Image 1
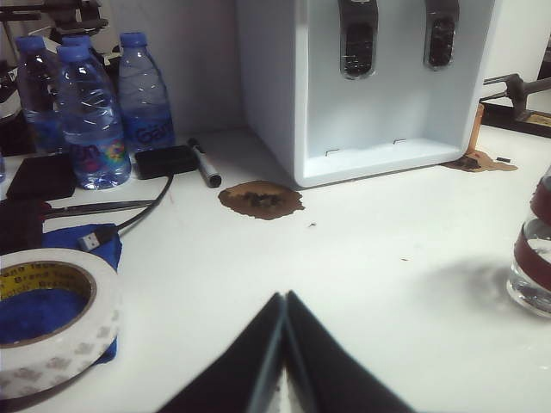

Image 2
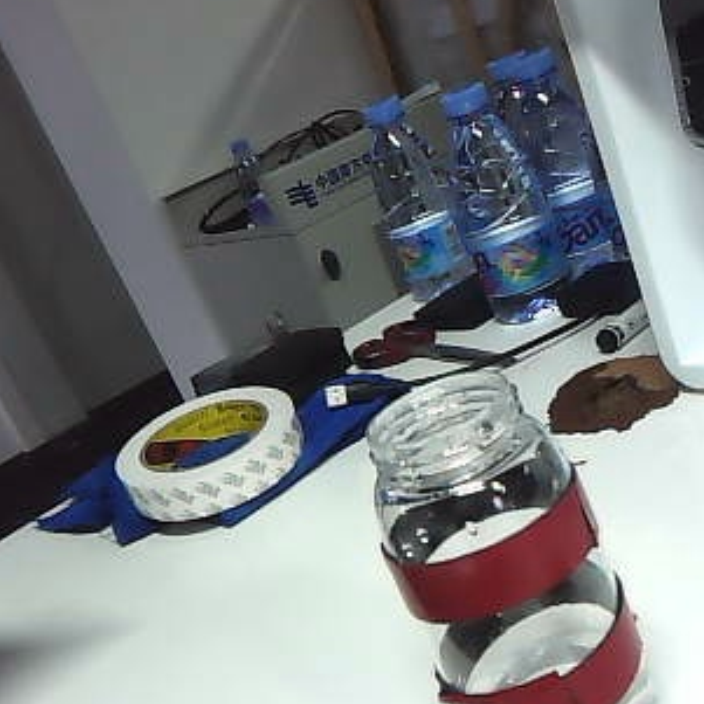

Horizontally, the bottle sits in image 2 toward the right.
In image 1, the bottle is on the left.
